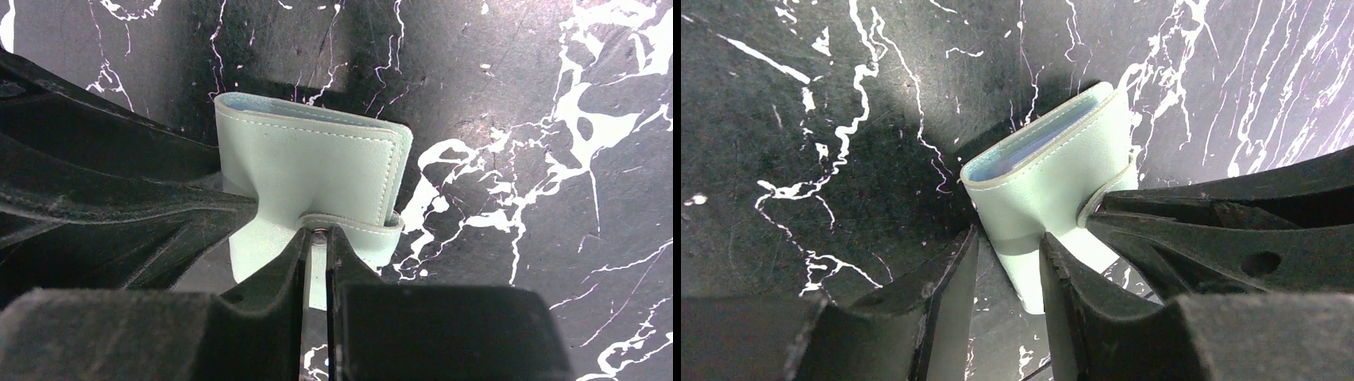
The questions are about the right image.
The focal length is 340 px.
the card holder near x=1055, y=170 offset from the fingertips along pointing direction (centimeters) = 0.8
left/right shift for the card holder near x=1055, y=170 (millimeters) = right 19
